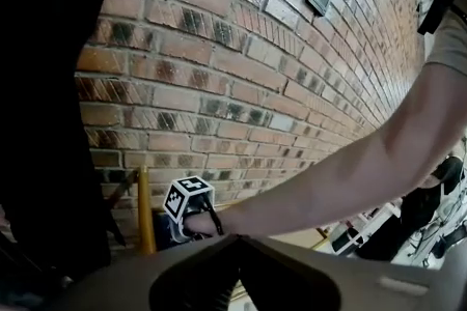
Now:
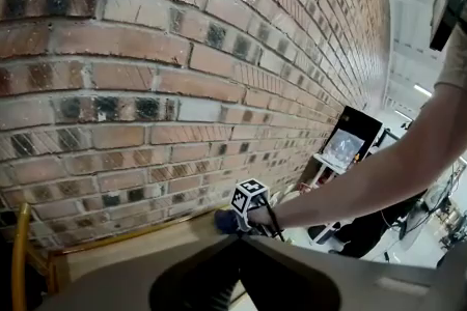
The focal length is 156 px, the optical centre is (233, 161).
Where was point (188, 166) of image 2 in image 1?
[262, 160]
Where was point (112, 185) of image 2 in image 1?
[214, 164]
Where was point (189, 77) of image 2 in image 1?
[281, 100]
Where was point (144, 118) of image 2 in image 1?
[251, 122]
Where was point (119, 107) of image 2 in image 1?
[241, 112]
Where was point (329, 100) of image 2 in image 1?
[365, 123]
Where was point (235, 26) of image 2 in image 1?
[312, 70]
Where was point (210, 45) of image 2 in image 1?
[297, 81]
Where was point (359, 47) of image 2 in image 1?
[394, 79]
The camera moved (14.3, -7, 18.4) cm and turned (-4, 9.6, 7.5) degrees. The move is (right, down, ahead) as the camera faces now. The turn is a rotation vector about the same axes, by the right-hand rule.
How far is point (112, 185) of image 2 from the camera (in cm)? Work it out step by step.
Same point in image 1: (214, 164)
Lens distortion: too large to triangulate
Depth ≈ 32.5 cm
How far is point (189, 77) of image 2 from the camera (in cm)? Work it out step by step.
Same point in image 1: (281, 100)
Lens distortion: too large to triangulate
Depth ≈ 30.4 cm
